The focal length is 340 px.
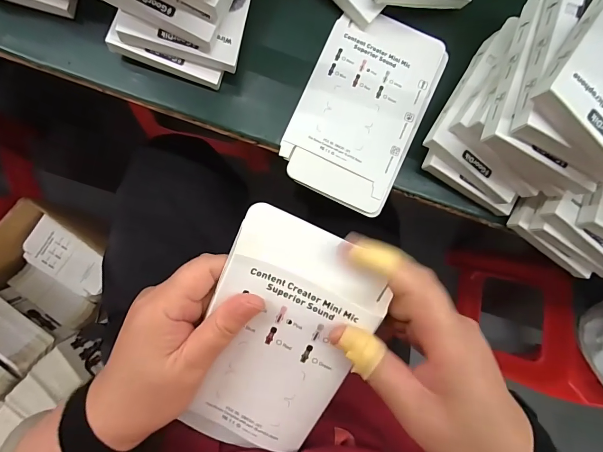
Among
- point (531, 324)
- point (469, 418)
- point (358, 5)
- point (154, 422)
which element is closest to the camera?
point (469, 418)

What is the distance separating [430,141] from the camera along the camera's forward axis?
0.31 metres

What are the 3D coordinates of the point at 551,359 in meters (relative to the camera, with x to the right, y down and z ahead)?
(0.513, 0.273, 0.696)

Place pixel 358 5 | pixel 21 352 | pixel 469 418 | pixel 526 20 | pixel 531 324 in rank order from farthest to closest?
pixel 531 324 → pixel 21 352 → pixel 358 5 → pixel 526 20 → pixel 469 418

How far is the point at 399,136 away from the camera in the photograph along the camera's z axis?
34.5 centimetres

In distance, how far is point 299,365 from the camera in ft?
0.76

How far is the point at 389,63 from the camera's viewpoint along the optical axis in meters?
0.35

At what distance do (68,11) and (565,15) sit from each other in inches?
16.75

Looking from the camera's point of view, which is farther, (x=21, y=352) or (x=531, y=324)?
(x=531, y=324)

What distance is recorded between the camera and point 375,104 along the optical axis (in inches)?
13.55

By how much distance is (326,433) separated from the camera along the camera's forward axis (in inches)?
11.64

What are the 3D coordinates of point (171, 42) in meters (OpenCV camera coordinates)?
(-0.115, -0.162, 0.302)

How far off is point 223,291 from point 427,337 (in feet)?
0.41

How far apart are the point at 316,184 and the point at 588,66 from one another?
0.727 ft

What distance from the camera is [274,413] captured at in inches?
9.69

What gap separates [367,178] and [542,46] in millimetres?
172

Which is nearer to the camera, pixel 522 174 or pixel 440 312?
pixel 440 312

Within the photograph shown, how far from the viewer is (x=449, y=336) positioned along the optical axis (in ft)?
0.58

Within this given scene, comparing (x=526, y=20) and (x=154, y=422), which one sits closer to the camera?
(x=154, y=422)

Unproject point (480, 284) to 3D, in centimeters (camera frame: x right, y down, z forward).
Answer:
(49.8, 16.1, 94.3)

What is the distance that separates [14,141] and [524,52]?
1098 mm

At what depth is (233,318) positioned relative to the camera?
211 mm

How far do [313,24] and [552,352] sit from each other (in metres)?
0.77
